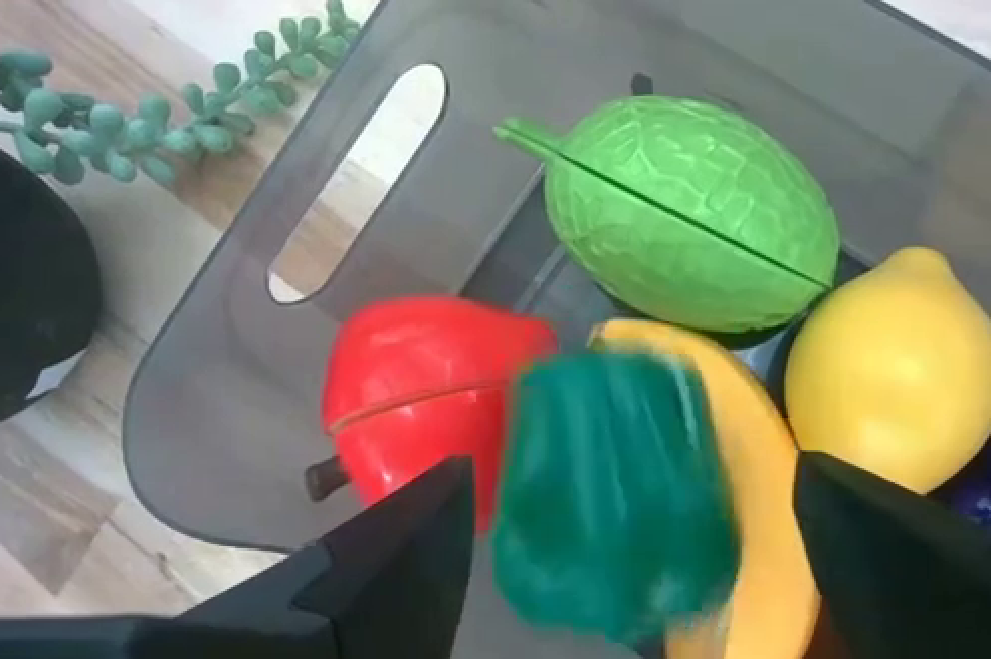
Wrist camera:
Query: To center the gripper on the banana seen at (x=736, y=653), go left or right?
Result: Right
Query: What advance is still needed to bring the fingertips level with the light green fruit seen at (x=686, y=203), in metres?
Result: ~0.041 m
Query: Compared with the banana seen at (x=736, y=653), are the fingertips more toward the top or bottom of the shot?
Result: Top
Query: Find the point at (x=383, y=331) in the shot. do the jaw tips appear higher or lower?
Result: Lower
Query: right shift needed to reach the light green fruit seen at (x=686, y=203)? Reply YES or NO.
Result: YES
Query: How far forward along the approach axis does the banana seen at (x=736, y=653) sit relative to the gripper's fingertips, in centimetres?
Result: ~1.3 cm
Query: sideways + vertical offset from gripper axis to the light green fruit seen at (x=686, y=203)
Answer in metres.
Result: 0.012 m to the right, then 0.040 m up
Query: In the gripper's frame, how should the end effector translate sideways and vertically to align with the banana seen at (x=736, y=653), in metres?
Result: 0.024 m to the right, then 0.051 m down
